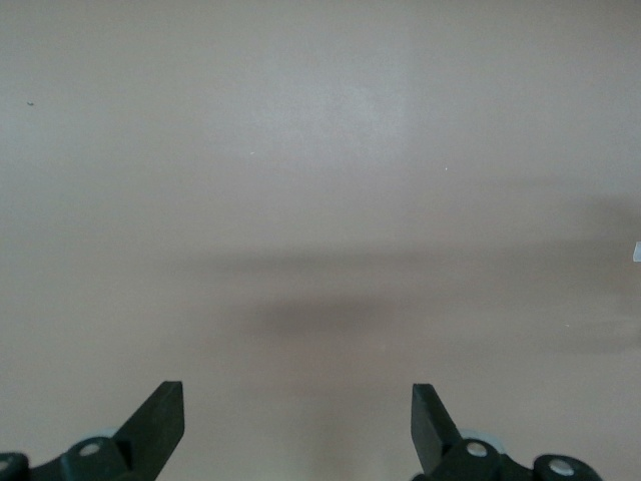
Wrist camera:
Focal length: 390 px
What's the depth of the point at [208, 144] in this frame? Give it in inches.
21.3
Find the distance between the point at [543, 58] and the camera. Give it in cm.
51.9
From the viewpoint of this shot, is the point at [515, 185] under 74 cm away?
Yes.
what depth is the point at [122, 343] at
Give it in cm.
59.9
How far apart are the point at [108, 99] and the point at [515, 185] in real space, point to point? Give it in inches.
22.9
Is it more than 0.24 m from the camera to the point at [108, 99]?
Yes.
